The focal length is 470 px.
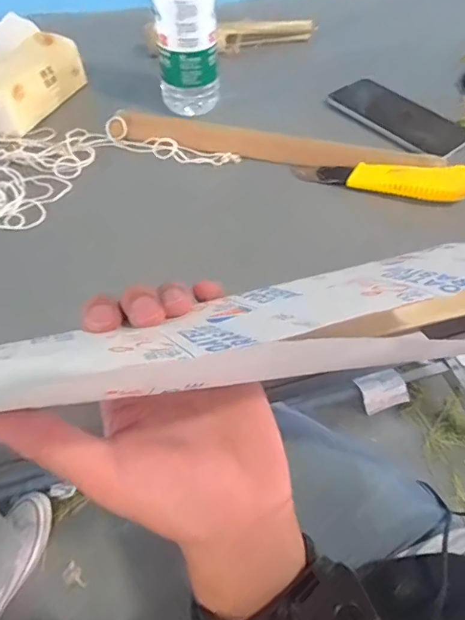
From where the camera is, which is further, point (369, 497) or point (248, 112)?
point (248, 112)

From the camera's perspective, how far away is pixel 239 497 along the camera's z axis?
0.737 feet

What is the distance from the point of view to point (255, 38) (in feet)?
2.043

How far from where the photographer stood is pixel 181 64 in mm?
472

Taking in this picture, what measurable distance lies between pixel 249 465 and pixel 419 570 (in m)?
0.278

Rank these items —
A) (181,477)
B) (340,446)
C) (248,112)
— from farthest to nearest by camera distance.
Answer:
(248,112)
(340,446)
(181,477)

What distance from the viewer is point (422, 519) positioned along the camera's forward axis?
50.1 cm

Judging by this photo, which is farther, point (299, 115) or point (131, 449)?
point (299, 115)

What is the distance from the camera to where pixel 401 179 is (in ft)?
1.392

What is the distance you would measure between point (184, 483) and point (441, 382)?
1161mm

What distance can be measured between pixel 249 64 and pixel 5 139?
0.378 metres

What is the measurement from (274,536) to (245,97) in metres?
0.648

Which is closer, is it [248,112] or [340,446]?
[340,446]

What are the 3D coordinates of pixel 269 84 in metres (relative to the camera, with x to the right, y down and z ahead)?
(0.057, -0.349, 0.697)

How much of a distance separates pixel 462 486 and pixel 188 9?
1.129 metres

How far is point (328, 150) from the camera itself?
0.466m

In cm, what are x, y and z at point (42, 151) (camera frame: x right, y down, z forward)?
(-19.1, -16.1, 47.2)

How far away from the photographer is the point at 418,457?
1123 millimetres

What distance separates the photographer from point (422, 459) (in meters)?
1.123

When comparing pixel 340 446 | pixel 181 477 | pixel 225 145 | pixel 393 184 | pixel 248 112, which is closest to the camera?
pixel 181 477

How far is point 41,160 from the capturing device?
46.7cm

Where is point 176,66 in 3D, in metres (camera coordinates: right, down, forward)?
(-0.058, -0.254, 0.475)
